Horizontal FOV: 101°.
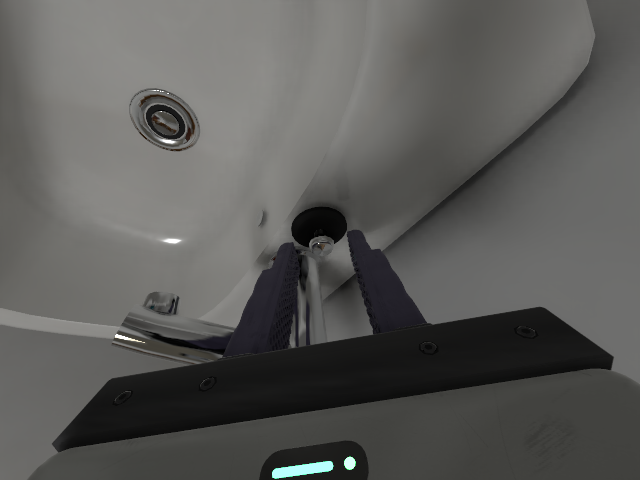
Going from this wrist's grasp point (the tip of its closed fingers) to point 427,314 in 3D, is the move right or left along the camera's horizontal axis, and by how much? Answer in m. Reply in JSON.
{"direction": "right", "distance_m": 0.082}

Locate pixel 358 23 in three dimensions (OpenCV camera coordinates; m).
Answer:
(0.020, -0.113, 0.139)

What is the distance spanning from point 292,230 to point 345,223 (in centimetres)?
4.5

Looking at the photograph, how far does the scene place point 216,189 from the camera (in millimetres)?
350

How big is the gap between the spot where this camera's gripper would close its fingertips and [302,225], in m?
0.027

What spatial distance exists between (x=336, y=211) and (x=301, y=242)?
4.3 cm

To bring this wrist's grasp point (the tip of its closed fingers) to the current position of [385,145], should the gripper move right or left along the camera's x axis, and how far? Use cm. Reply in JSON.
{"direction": "right", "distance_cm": 4.2}

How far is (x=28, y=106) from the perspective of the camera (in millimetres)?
252

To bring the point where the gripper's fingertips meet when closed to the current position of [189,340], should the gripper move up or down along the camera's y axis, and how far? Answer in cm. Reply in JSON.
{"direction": "down", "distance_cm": 5.1}

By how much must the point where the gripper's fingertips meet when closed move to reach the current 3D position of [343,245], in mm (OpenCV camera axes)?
(20, -3, 44)

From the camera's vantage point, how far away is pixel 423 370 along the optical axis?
6.1 centimetres

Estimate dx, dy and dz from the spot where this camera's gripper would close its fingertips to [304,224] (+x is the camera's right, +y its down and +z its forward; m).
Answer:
(-0.015, -0.021, 0.007)

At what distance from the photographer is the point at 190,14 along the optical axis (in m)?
0.221

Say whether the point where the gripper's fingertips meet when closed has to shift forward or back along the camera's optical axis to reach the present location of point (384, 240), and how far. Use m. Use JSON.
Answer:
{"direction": "forward", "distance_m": 0.045}

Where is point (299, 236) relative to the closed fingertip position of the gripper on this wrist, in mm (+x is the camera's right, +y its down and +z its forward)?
(-20, -11, 17)

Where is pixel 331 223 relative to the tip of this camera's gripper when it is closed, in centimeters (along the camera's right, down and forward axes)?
(0.7, -2.2, 0.9)

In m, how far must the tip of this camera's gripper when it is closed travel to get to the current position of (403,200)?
0.078

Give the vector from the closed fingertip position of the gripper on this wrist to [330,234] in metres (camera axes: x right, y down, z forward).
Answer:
(0.007, -0.013, 0.018)

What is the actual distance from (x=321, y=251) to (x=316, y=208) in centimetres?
3.4

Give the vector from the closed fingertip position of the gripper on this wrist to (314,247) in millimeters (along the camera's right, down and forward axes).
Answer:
(-7, -2, 1)
